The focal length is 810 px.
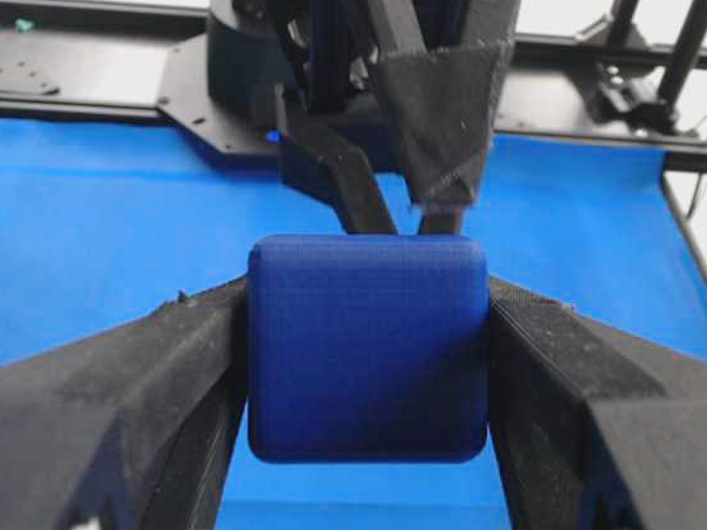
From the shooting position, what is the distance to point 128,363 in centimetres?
10.7

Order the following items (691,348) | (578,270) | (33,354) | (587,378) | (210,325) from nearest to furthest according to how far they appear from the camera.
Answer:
1. (587,378)
2. (210,325)
3. (33,354)
4. (691,348)
5. (578,270)

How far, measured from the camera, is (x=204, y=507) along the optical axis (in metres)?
0.134

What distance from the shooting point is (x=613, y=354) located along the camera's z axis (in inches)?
4.17

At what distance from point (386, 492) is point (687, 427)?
364 mm

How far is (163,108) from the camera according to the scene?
62.6 cm

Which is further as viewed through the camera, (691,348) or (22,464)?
(691,348)

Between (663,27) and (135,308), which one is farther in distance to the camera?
(663,27)

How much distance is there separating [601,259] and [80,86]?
0.444m

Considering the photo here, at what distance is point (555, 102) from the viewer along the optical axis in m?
0.733

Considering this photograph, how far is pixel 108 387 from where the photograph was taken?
0.320ft

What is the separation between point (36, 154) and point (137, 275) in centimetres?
15.1

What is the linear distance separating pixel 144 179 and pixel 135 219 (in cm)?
4.4

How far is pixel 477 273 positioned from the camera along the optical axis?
14.6 cm

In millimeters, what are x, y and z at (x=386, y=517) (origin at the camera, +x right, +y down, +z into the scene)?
(17, 133, 425)

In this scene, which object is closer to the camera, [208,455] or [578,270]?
[208,455]

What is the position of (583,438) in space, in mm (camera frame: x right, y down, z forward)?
(26, 19, 91)

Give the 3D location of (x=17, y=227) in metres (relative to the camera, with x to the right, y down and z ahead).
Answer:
(-0.230, -0.026, 0.552)

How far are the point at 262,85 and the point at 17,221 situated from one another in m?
0.199

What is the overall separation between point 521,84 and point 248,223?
32.1 cm

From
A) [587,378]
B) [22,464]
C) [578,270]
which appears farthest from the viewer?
[578,270]

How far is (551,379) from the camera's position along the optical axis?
0.344 ft

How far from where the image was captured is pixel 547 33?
0.791 metres
